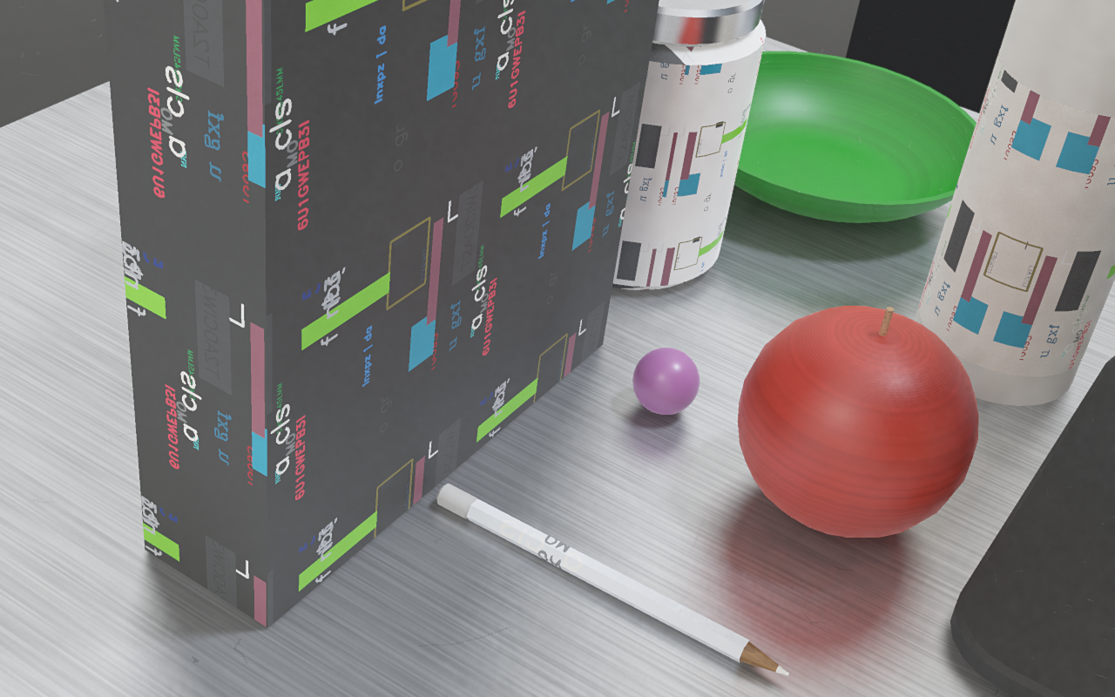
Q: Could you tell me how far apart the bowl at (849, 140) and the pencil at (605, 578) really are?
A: About 0.355 metres.
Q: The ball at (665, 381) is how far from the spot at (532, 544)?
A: About 0.091 metres.
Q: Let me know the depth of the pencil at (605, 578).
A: About 0.479 metres.
